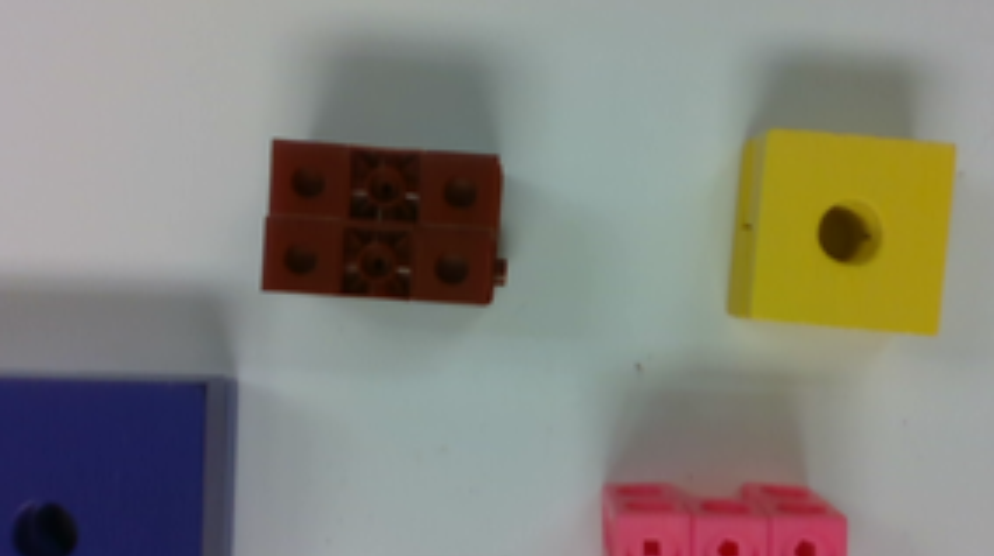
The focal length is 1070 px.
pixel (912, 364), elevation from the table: 0.0 centimetres
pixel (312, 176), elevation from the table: 3.5 centimetres
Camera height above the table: 30.8 centimetres
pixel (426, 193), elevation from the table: 3.8 centimetres
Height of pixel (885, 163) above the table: 3.0 centimetres
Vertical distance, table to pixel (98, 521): 2.9 centimetres
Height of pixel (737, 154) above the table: 0.0 centimetres
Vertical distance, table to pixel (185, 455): 2.9 centimetres
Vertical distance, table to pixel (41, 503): 2.6 centimetres
